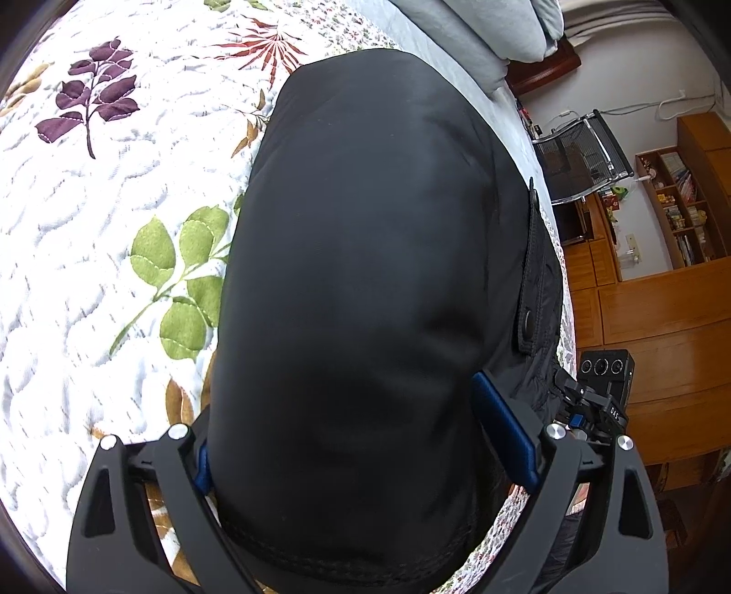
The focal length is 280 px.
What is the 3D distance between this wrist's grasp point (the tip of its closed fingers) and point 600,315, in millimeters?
1920

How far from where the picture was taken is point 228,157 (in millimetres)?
114

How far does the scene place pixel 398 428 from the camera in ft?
0.24

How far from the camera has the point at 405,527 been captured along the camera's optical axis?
7.5cm

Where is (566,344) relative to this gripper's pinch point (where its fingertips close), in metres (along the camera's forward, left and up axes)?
(0.457, -0.513, -0.074)

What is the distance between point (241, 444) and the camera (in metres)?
0.07

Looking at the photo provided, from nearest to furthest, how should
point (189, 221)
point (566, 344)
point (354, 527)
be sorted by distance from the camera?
point (354, 527), point (189, 221), point (566, 344)

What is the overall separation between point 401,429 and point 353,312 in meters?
0.04

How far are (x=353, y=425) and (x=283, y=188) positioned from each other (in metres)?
0.07

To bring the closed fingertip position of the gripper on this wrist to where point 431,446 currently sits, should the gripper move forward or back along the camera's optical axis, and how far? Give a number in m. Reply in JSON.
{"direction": "back", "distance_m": 0.049}

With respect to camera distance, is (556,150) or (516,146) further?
(556,150)

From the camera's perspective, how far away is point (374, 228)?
3.04 inches

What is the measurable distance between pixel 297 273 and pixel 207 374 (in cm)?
5.7

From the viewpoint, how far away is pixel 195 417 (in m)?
0.08

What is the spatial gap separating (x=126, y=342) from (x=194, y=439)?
42 mm

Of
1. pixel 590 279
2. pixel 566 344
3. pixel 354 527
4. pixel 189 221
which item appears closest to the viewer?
pixel 354 527

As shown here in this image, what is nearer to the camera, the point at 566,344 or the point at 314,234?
the point at 314,234

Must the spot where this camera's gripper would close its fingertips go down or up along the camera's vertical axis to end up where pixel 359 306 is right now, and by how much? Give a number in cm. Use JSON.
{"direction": "up", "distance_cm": 3.4}

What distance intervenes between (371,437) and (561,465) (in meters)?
0.05

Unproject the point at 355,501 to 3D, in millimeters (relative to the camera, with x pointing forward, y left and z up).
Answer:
(68, 4, -59)

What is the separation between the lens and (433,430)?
8.2 cm

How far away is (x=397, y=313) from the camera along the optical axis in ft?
0.24

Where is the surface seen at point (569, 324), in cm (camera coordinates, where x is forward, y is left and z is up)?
(64.3, -56.7, -6.2)

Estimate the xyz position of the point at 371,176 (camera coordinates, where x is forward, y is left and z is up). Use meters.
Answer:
(0.082, -0.001, 0.039)

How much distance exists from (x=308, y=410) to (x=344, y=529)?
4.3 cm

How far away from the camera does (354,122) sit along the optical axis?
0.09 m
